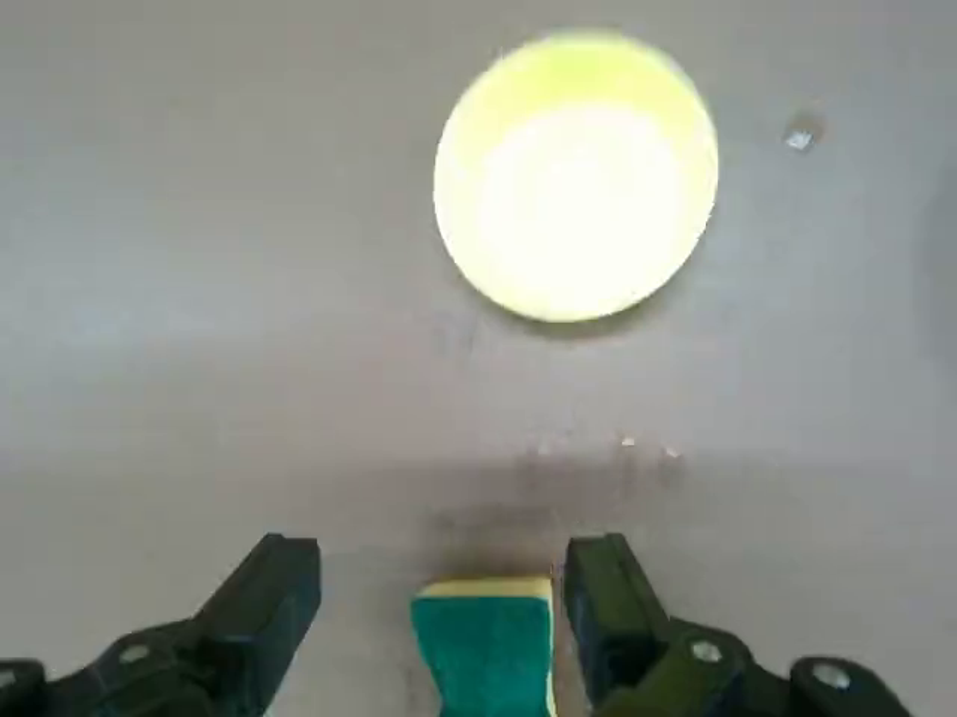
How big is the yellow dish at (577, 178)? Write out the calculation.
Actual size ≈ 12.1 cm
Opposite edges: (575, 33), (575, 321)
Size in pixels = 321 − 33 = 288 px
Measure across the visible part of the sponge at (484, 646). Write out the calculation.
Actual size ≈ 6.2 cm
Opposite edges: (418, 647), (552, 645)
Size in pixels = √((552 − 418)² + (647 − 645)²) = 134 px
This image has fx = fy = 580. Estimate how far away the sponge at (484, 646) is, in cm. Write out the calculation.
Depth = focal length × actual size / size in pixels = 580 × 6.2 / 134 = 26.8 cm
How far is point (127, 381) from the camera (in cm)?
34.7
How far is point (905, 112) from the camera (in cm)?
25.8
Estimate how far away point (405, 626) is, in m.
0.31
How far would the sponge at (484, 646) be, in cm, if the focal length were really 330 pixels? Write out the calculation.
Depth = focal length × actual size / size in pixels = 330 × 6.2 / 134 = 15.3 cm
